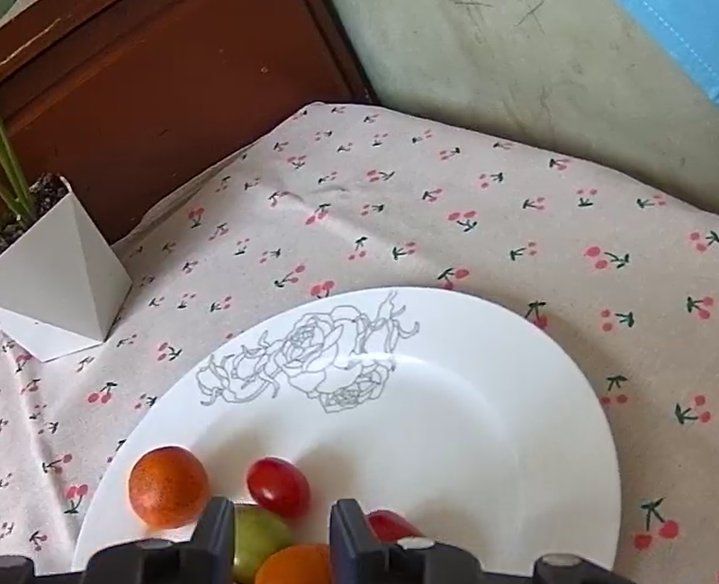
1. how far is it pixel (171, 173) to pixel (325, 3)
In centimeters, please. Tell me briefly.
That's roughly 18.1 centimetres.
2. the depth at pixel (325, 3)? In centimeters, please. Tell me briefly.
I'd estimate 49.2 centimetres.
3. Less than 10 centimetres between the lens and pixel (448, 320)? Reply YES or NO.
NO
